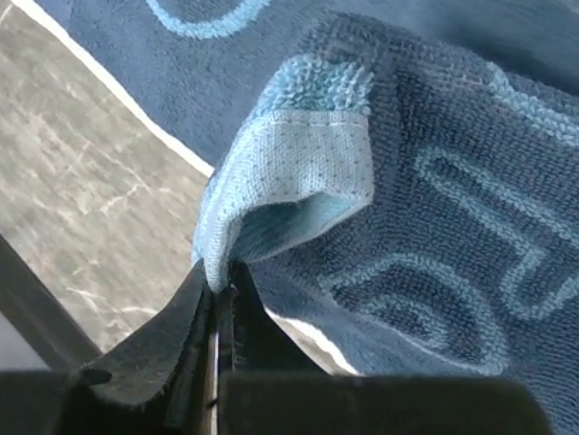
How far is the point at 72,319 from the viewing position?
0.412 m

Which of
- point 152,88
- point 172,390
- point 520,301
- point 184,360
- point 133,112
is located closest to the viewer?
point 172,390

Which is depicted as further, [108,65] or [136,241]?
[136,241]

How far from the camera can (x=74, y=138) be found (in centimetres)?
27.3

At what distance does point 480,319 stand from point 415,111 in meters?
0.066

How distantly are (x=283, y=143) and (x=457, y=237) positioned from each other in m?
0.065

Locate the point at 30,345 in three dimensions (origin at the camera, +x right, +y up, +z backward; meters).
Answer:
(-0.236, -0.117, -0.491)

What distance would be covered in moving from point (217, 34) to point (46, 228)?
23.4 cm

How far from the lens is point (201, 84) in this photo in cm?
18.9

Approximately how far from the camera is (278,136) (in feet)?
0.361

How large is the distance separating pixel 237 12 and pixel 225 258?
0.273 ft

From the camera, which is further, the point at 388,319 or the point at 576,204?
the point at 388,319

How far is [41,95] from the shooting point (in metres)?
0.269

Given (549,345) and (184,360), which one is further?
(549,345)

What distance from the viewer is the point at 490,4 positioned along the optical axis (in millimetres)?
132

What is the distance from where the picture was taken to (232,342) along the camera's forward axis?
89mm

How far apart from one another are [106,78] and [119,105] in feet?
0.060

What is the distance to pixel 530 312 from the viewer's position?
157 millimetres

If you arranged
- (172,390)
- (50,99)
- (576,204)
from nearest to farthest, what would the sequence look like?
1. (172,390)
2. (576,204)
3. (50,99)

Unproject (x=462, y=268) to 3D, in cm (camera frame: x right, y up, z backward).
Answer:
(4.7, -1.4, -15.7)

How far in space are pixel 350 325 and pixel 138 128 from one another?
0.410 ft

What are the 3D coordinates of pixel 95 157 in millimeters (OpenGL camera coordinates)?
(-97, 30, -271)

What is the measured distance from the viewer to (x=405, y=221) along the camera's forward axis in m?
0.153
